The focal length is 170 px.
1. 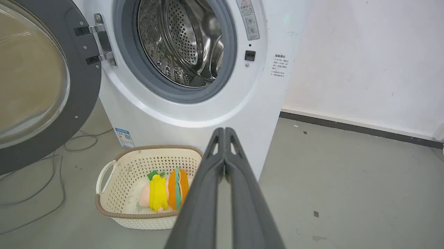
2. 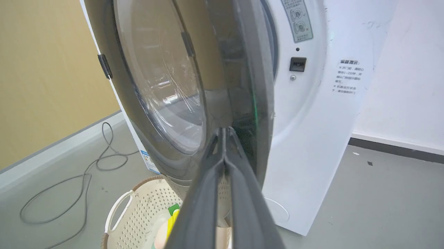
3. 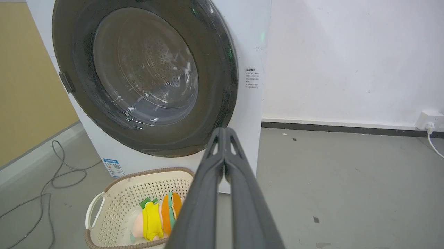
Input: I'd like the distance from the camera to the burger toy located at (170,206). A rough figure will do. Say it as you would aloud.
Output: Five hundred thirty-one millimetres
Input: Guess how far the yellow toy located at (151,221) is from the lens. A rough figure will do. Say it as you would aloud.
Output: Five hundred eight millimetres
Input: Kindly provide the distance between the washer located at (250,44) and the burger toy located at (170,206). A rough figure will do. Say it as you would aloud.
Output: Five hundred twelve millimetres
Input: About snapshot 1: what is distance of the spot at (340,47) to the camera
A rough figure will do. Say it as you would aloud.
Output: Seven hundred thirty-one millimetres
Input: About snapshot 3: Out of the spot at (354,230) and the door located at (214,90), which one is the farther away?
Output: The spot at (354,230)
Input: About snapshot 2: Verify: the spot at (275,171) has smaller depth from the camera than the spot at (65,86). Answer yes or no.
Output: Yes
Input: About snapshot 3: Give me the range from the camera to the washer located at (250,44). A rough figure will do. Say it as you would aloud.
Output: Three hundred fifty-two millimetres
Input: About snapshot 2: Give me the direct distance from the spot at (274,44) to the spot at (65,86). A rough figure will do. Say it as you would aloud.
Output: One thousand forty-six millimetres
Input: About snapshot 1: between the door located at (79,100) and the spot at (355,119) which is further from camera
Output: The spot at (355,119)
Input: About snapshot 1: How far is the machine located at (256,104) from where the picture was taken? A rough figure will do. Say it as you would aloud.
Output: Four hundred thirty-three millimetres
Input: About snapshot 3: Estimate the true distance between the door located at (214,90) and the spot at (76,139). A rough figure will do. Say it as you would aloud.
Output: One thousand one hundred forty-seven millimetres
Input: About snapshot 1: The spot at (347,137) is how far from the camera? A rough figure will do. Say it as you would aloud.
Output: Eight hundred ninety-seven millimetres
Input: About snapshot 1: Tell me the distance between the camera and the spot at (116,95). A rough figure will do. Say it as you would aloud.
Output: Five hundred sixty-six millimetres
